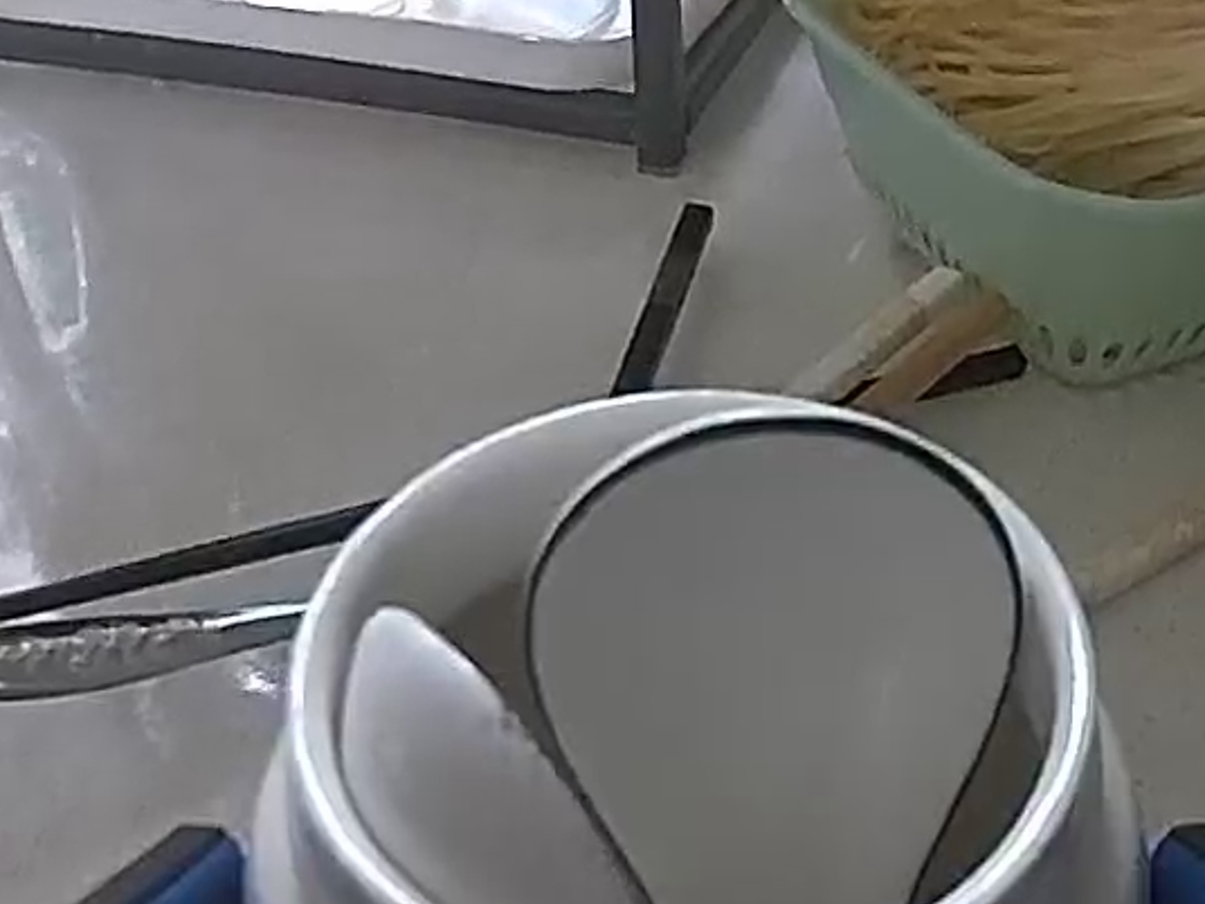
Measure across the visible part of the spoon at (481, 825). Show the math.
Actual span ~ 1.2 cm
Edges: (415, 877), (553, 769)
Span in the image = sqrt((553 - 415)**2 + (877 - 769)**2) = 175 px
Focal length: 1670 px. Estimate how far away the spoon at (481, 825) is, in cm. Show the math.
Distance = focal length * actual span / span in the image = 1670 * 1.2 / 175 = 11.5 cm
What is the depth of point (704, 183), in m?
0.424
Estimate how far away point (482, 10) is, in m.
0.460
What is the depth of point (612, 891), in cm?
10.6
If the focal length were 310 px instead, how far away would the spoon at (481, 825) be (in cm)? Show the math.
Distance = focal length * actual span / span in the image = 310 * 1.2 / 175 = 2.1 cm
